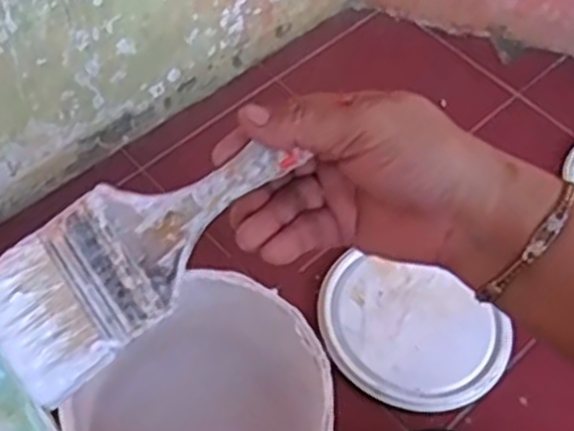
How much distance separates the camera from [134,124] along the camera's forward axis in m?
0.846

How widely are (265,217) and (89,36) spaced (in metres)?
0.402

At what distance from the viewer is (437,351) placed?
0.751 m

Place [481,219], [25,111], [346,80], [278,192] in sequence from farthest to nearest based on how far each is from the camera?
1. [346,80]
2. [25,111]
3. [278,192]
4. [481,219]

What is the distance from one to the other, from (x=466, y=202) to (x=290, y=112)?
0.092m

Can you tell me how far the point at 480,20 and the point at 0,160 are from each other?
0.580 meters

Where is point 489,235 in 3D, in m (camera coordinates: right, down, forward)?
(0.090, 0.009, 0.362)

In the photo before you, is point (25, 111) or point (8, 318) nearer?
point (8, 318)

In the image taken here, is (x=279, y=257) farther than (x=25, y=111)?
No

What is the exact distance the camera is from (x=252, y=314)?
2.172 ft

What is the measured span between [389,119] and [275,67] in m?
0.587

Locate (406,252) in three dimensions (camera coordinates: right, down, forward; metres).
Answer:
(0.057, 0.018, 0.389)

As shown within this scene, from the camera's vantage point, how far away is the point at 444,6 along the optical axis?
968 millimetres

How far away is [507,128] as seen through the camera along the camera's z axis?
91.7 centimetres

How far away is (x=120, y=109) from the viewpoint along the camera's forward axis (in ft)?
2.672

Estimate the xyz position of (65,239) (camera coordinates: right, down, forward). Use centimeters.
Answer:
(-11.1, 1.2, 39.7)

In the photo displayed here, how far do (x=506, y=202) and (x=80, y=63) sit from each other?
48.8 cm

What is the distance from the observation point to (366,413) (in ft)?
2.413

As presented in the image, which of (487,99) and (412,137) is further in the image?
(487,99)

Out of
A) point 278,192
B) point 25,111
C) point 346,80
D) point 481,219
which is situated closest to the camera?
point 481,219

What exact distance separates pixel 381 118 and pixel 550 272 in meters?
0.100

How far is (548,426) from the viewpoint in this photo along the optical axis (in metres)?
0.714

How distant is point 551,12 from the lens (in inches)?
36.96
